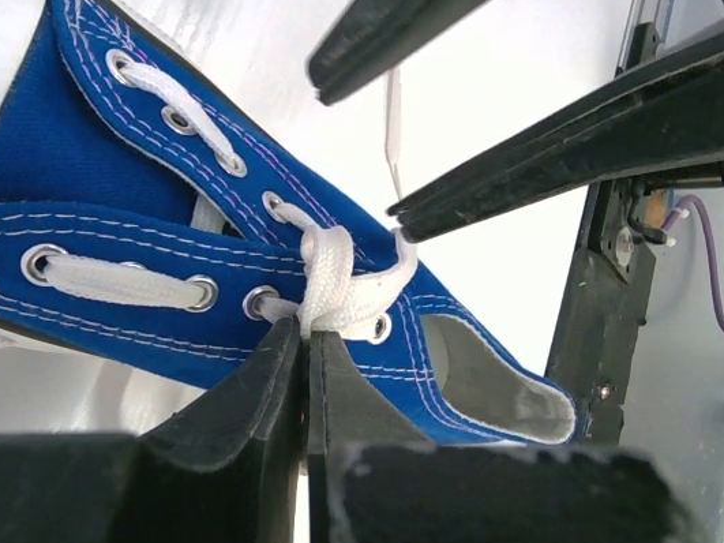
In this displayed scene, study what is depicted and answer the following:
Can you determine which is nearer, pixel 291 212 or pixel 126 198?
pixel 126 198

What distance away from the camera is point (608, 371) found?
0.446 meters

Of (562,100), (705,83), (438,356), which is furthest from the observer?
(562,100)

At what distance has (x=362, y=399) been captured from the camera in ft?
0.307

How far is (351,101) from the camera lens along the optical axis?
0.790ft

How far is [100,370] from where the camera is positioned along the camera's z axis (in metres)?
0.169

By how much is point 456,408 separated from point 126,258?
126 mm

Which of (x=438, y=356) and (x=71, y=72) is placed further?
(x=438, y=356)

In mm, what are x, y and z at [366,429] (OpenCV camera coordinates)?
(0, 22, 82)

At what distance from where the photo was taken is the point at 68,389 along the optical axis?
0.163 m

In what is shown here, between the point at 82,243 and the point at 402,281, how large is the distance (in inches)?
3.22

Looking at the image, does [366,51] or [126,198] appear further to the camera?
[126,198]

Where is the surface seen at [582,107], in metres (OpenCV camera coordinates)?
(0.033, -0.025, 0.091)

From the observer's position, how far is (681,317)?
578 millimetres

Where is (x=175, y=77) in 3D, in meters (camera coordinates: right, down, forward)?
(-0.048, -0.050, 0.149)

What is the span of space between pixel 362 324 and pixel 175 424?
7.7 centimetres

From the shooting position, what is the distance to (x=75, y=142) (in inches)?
4.83

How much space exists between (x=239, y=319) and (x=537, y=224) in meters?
0.258

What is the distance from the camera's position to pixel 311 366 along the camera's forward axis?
0.371ft

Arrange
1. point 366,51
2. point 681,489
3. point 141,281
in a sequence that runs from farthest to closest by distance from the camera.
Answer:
point 681,489 → point 141,281 → point 366,51

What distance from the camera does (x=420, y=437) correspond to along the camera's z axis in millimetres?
79

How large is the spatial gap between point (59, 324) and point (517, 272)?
0.267 metres

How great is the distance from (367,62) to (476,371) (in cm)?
13.0
